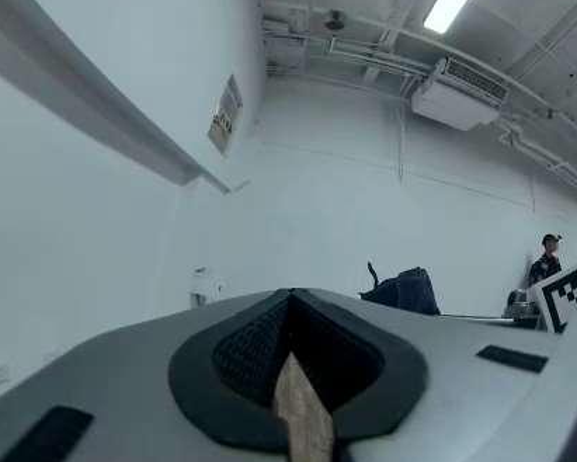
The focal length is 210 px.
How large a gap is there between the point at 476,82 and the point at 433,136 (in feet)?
2.96

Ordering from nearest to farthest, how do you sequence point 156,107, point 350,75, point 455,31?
point 156,107
point 455,31
point 350,75

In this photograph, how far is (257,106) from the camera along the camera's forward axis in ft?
7.05

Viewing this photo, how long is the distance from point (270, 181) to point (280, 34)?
1.57m

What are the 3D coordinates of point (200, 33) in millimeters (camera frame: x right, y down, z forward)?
(-481, -1015, 758)

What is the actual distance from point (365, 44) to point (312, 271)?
2.44 meters

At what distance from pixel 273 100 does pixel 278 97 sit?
80mm

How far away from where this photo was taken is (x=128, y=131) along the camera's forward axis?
0.79 metres

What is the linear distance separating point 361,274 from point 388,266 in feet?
1.02

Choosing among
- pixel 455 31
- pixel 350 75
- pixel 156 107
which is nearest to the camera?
pixel 156 107

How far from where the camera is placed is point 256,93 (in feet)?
6.47

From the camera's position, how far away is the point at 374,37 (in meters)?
1.50

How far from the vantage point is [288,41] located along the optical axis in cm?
162.7

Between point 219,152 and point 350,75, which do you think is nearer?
point 219,152

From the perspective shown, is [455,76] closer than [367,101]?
Yes

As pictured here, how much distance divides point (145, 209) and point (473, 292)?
135.32 inches

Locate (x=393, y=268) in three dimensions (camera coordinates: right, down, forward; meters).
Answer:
(1.124, 0.439, 2.193)

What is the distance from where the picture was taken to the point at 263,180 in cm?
221.5

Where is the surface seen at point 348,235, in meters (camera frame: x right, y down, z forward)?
(0.630, 0.055, 2.202)

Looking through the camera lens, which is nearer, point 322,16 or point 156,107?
point 156,107

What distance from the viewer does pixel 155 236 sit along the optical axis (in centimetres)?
129.2

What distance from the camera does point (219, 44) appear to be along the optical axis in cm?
97.0

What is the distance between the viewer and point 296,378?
1.71 m
